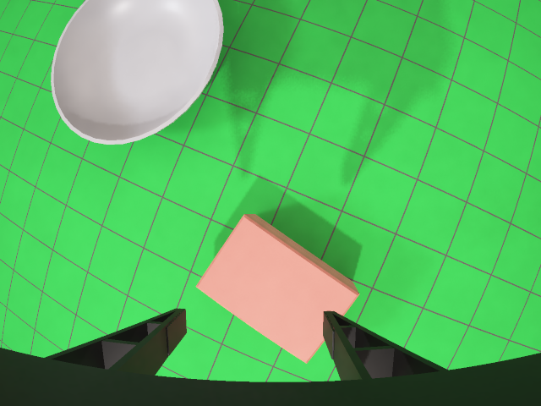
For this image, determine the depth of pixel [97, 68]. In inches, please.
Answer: 11
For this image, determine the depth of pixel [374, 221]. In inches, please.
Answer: 10
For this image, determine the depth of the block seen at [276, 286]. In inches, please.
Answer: 9
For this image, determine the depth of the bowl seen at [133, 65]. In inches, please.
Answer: 11
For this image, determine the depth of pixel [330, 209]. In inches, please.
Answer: 10
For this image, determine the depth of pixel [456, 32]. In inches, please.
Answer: 10
